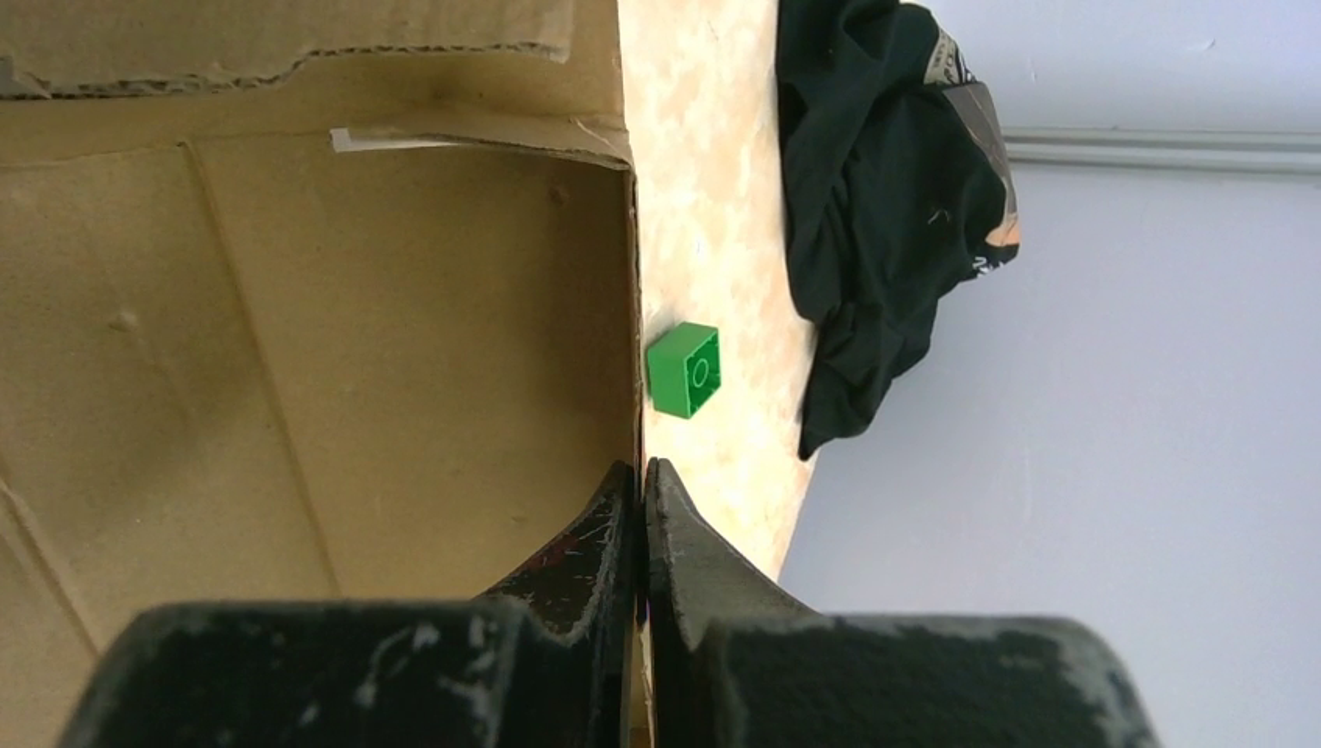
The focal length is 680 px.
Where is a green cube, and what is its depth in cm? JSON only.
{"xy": [686, 351], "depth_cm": 29.3}
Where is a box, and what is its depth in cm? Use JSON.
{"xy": [318, 312], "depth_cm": 16.1}
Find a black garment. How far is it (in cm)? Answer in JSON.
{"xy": [896, 187], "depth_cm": 45.7}
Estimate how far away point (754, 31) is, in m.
0.33
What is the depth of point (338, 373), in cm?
16.7
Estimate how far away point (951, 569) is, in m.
0.57
